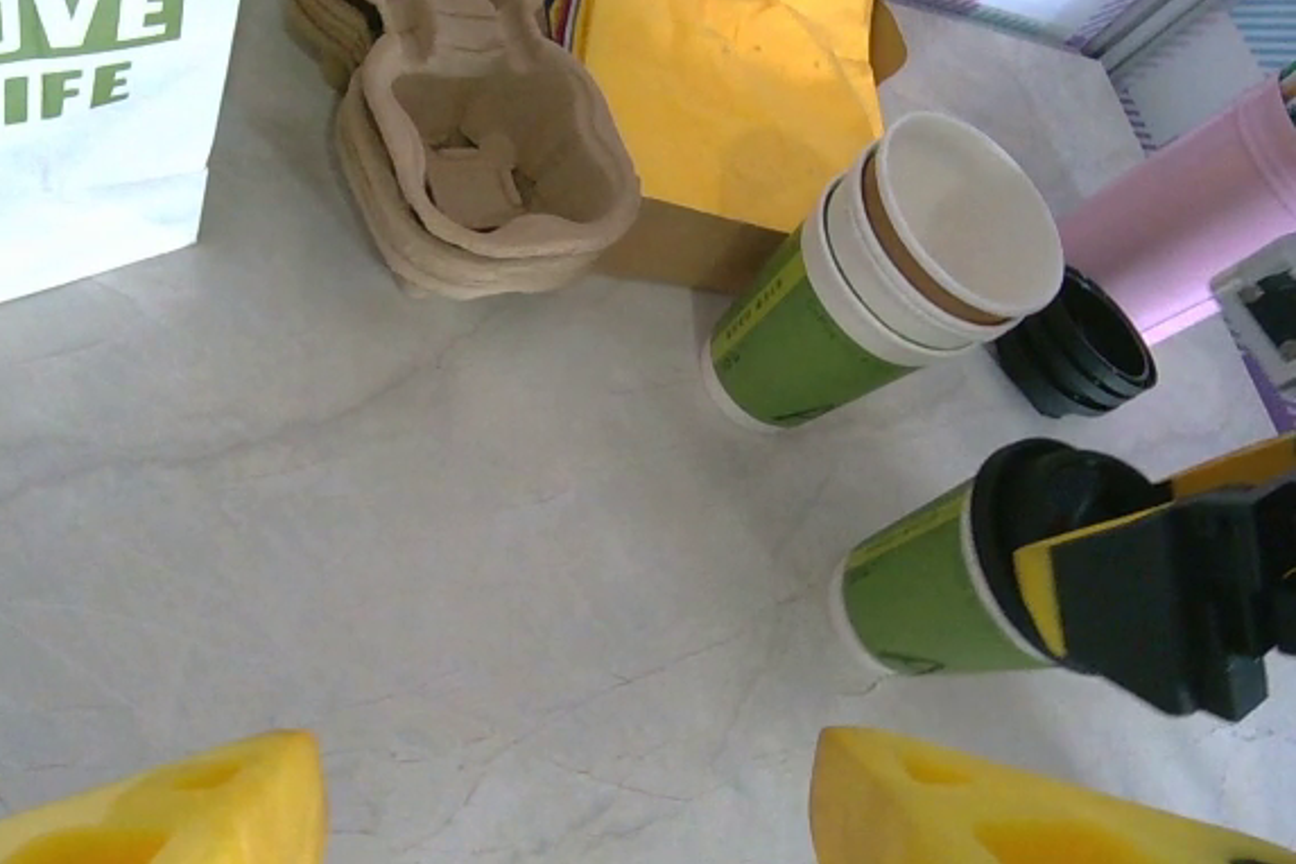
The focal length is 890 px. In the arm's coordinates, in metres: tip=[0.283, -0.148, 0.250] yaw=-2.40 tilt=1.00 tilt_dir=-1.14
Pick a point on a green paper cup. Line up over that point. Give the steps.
Green paper cup: pixel (795, 349)
Where the gripper would land: (256, 856)
Offset right in the picture ≈ 0.179 m
Offset up in the picture ≈ 0.191 m
Picture right, in the arm's axes = (cos(yaw), sin(yaw)) = (cos(-2.40), sin(-2.40)) = (-0.737, -0.675)
Picture up, in the arm's axes = (-sin(yaw), cos(yaw)) = (0.675, -0.737)
Move = offset right × picture right + offset up × picture up = 0.179 × (-0.737, -0.675) + 0.191 × (0.675, -0.737) = (-0.003, -0.262) m
Target = tip + move = (0.283, -0.148) + (-0.003, -0.262) = (0.280, -0.410) m
Length of the move = √((-0.003)² + (-0.262)²) = 0.262 m
Lined up already (within 0.02 m)? 0.262 ≥ 0.02, so no
